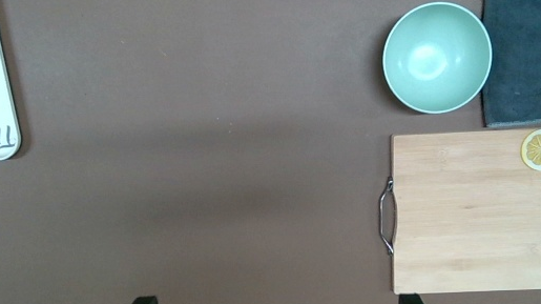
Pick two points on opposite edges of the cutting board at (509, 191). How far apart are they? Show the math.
True span ≈ 23.8 cm
Endpoints: (508, 129), (513, 290)
Span in pixels = sqrt((513 - 508)^2 + (290 - 129)^2) = 161 px
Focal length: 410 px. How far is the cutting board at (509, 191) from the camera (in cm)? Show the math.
Depth = focal length * true span / span in pixels = 410 * 23.8 / 161 = 60.6 cm
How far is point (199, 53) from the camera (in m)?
0.55
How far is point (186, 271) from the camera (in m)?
0.61
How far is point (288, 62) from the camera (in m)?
0.55
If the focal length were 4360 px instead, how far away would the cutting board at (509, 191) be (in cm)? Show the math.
Depth = focal length * true span / span in pixels = 4360 * 23.8 / 161 = 644.5 cm
